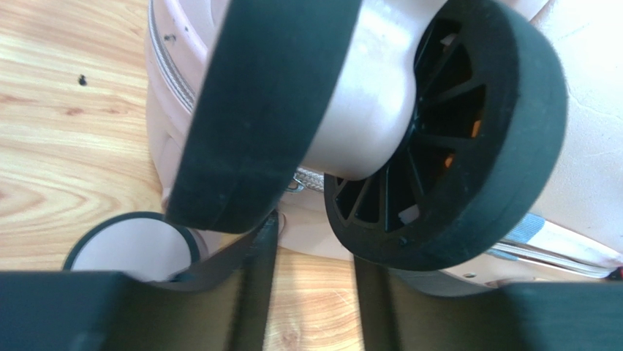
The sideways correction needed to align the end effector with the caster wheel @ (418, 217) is 0.018 m right.
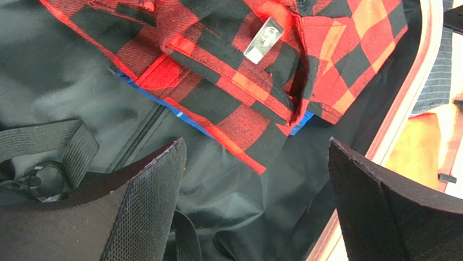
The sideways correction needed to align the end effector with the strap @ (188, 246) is 0.065 m left.
